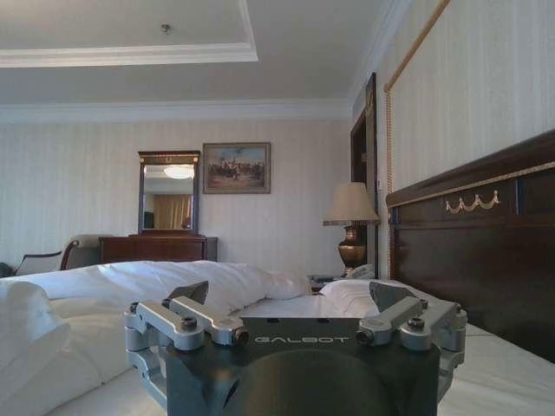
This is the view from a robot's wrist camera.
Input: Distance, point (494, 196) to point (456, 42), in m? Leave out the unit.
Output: 0.707
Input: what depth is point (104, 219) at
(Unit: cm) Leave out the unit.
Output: 389.1
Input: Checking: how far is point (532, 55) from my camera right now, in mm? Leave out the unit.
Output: 903
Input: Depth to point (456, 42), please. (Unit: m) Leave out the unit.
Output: 1.331
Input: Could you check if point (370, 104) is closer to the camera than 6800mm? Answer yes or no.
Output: yes
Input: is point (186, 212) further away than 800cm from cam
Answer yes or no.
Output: no
